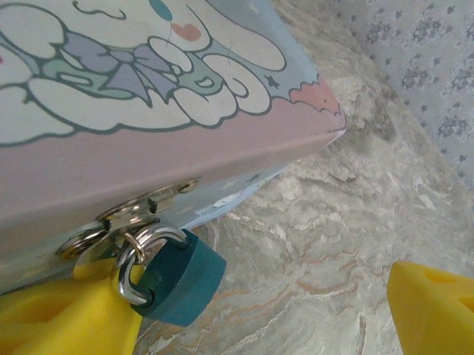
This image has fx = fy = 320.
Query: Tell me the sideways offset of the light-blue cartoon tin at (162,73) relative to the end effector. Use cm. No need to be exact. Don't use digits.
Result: left two centimetres
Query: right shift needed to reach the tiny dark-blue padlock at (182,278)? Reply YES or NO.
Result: NO
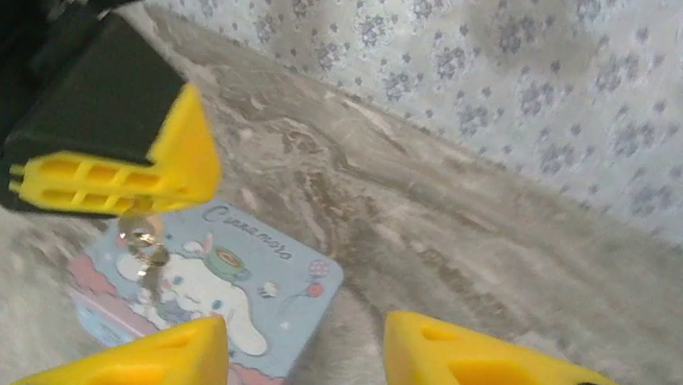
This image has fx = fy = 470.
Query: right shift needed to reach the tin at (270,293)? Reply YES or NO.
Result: NO
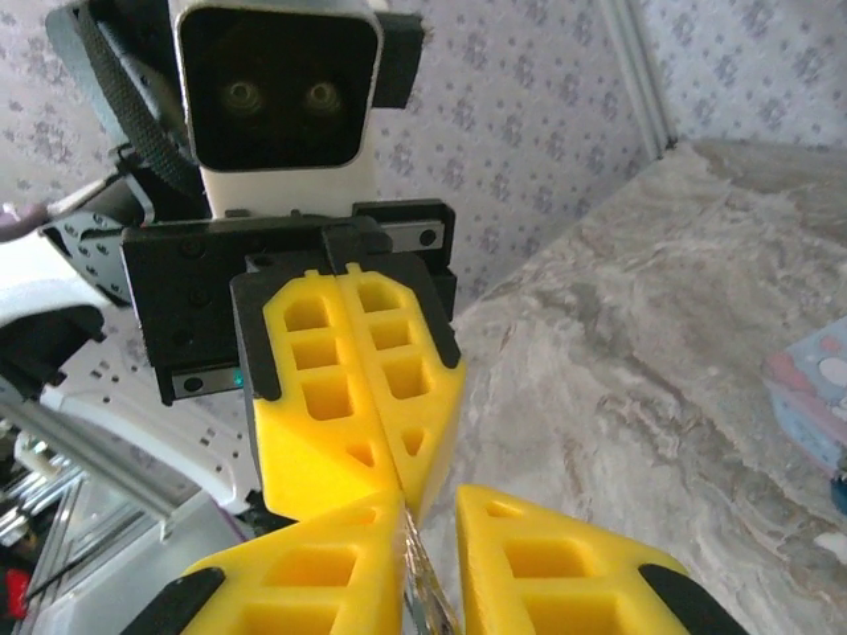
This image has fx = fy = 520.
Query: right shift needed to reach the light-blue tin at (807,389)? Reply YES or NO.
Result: YES
